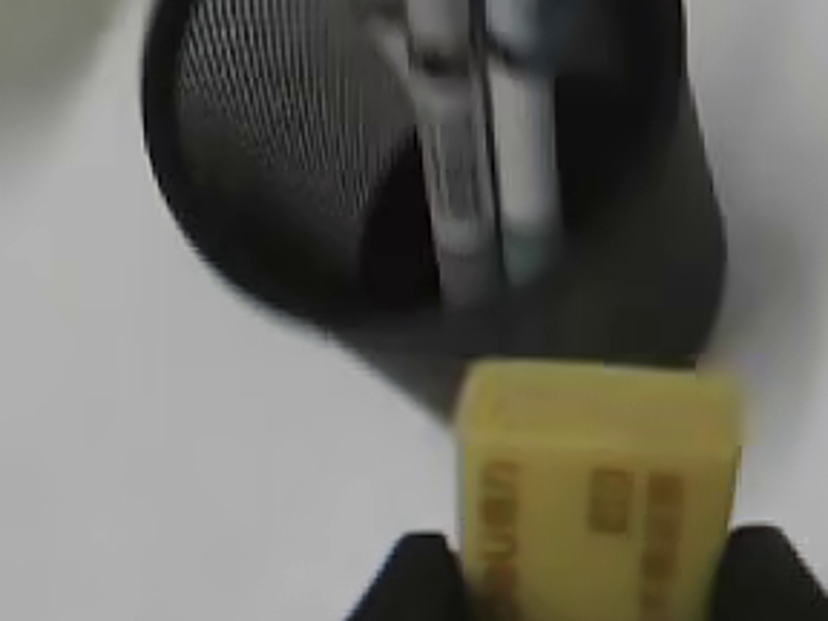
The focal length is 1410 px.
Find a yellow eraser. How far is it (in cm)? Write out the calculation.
Pixel: (596, 556)
Edge pixels: (461, 561), (714, 576)
Apparent span = √((714 − 461)² + (576 − 561)²) = 253 px
Real span ≈ 1.9 cm
Distance = focal length × real span / apparent span = 1410 × 1.9 / 253 = 10.6 cm
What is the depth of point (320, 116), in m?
0.25
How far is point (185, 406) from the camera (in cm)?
28.4
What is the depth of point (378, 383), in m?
0.28
